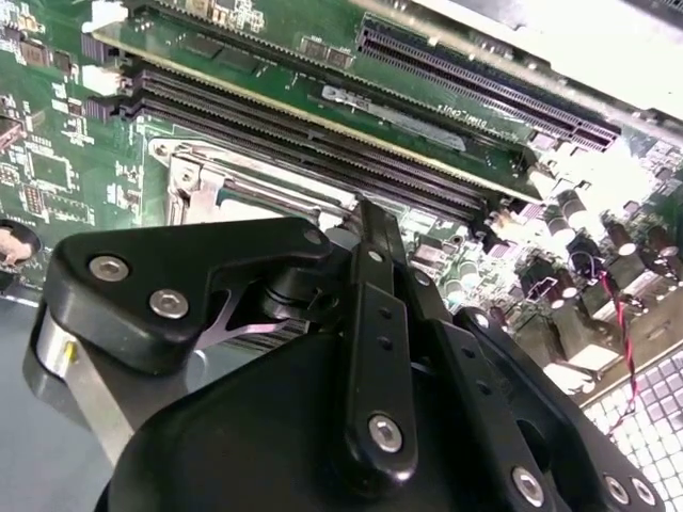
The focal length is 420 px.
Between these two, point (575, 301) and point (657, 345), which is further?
point (575, 301)

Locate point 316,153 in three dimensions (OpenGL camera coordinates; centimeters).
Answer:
(-0.9, 3.8, -16.0)

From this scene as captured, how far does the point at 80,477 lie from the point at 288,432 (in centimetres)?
17.3

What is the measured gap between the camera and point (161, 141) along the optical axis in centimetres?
16.2

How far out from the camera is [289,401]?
71 millimetres

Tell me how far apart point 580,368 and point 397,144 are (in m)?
0.142

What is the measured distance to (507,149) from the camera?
0.484ft

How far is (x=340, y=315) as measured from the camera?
9.9 centimetres

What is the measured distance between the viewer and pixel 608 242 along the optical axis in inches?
6.90

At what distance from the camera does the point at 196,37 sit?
0.126 metres

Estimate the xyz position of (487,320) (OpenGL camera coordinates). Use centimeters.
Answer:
(4.4, -2.0, -12.7)

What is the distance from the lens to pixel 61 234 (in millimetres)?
202

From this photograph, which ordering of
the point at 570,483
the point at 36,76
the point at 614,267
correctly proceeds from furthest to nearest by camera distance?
the point at 614,267, the point at 36,76, the point at 570,483

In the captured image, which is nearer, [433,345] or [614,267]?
[433,345]

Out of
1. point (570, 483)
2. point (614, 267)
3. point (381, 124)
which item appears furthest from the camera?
point (614, 267)

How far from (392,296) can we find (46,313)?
0.073 meters

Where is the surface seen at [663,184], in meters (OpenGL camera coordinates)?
(0.121, 0.026, -0.156)

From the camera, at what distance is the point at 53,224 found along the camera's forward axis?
0.198 m

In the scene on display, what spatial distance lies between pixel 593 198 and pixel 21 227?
25.4 centimetres

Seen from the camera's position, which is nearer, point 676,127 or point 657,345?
point 676,127

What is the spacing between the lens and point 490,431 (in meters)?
0.074

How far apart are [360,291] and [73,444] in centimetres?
17.6

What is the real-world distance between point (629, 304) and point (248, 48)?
0.591 feet
